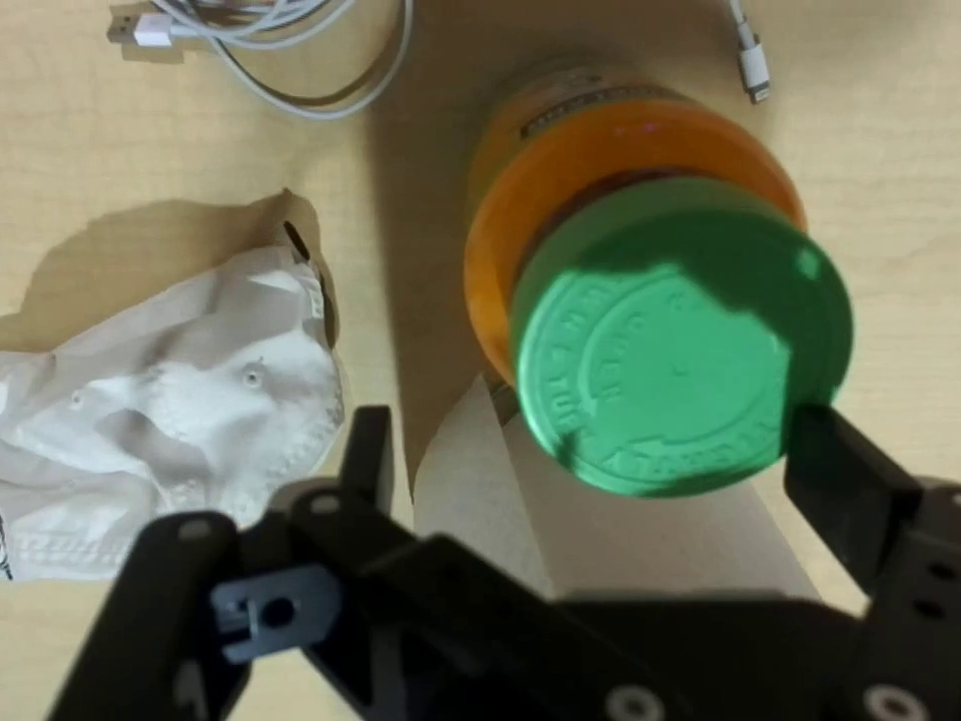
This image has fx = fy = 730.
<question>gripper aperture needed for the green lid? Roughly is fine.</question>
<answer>7 cm</answer>
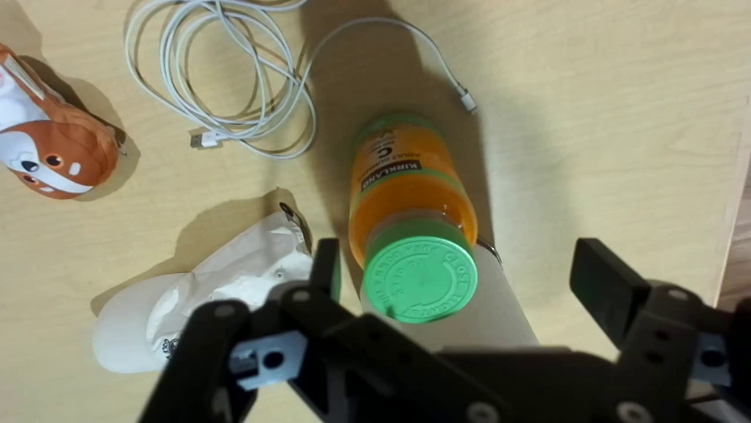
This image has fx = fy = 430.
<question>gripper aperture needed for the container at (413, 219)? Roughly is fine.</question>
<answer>9 cm</answer>
